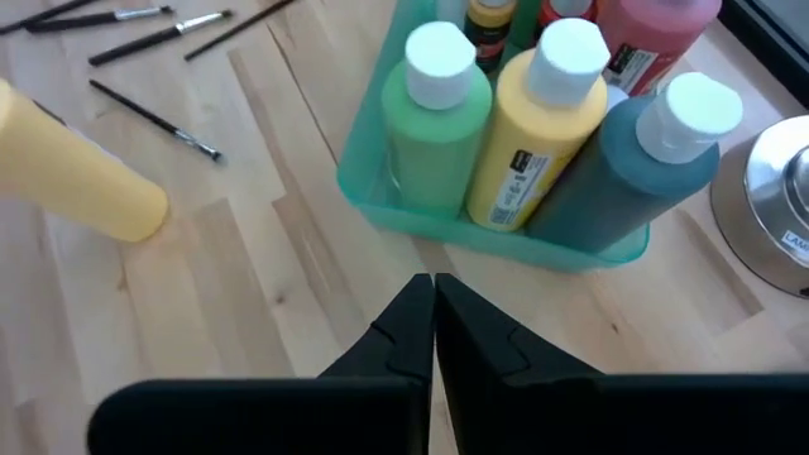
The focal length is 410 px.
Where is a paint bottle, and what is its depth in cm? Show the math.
Pixel: (542, 116)
Opposite edges: (492, 113), (586, 138)
Size in pixels = √((586 − 492)² + (138 − 113)²) = 97 px
Physical size ≈ 4.2 cm
Distance = focal length × physical size ÷ size in pixels = 410 × 4.2 ÷ 97 = 17.8 cm
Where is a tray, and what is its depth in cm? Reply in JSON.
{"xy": [470, 230], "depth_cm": 25.2}
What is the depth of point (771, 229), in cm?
26.4
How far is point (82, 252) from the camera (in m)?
0.305
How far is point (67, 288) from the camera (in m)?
0.296
